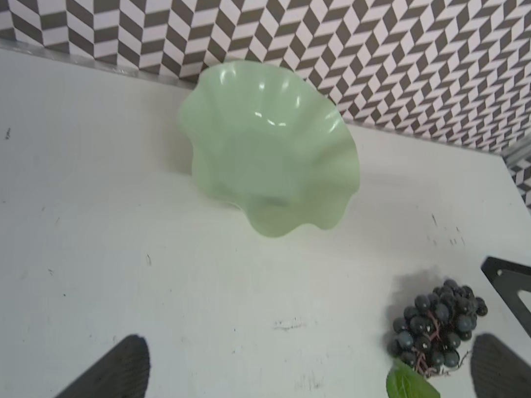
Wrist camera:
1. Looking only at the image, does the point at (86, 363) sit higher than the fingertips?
No.
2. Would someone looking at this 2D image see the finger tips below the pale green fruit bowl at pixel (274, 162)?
Yes.
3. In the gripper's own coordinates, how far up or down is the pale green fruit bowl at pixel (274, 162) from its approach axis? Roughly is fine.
You'd move 5 inches down.
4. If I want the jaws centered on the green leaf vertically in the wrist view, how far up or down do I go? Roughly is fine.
It's 11 inches down.
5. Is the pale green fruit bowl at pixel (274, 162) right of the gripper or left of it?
Left, no doubt.
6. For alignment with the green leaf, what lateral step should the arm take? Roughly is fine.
Approximately 5 inches right.
